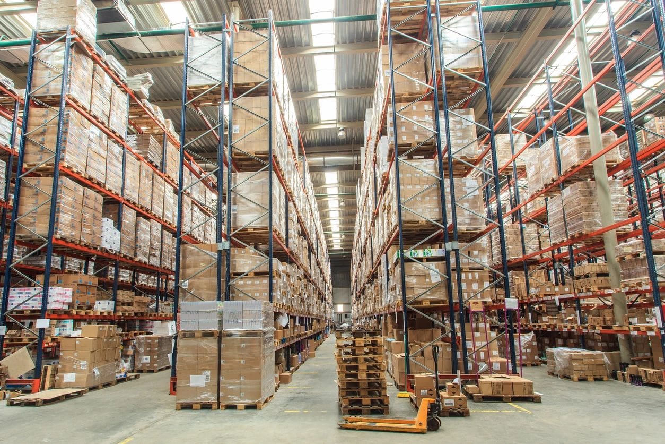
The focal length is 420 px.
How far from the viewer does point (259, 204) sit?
831cm

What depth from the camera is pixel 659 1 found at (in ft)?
24.7

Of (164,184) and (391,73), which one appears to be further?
(164,184)

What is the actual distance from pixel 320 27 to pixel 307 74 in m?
2.34

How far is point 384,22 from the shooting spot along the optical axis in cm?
920

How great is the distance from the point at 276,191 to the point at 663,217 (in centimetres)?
1468

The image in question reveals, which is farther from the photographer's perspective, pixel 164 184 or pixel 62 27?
pixel 164 184

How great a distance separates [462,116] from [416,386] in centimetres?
520

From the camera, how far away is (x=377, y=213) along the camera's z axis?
41.6 feet

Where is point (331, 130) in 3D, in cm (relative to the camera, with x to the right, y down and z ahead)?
(-4, -423, 1942)

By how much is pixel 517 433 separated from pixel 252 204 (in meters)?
5.92

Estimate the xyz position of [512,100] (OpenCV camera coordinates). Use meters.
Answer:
(7.21, -4.89, 16.78)

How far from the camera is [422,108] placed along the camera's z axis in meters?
8.41

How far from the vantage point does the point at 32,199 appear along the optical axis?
8328mm

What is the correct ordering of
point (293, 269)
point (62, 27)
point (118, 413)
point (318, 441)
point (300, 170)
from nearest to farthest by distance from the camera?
point (318, 441) < point (118, 413) < point (62, 27) < point (293, 269) < point (300, 170)

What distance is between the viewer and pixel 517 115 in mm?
18016

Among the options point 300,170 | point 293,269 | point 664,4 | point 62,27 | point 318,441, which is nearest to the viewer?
point 318,441

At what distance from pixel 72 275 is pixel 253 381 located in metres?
4.98

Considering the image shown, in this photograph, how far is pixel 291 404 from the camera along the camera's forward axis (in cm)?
642

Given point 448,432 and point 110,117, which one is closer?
point 448,432

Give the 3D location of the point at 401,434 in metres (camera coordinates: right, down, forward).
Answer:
(0.78, 2.39, 4.71)

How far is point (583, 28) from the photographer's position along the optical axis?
9.92 metres

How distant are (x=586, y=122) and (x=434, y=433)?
8727mm
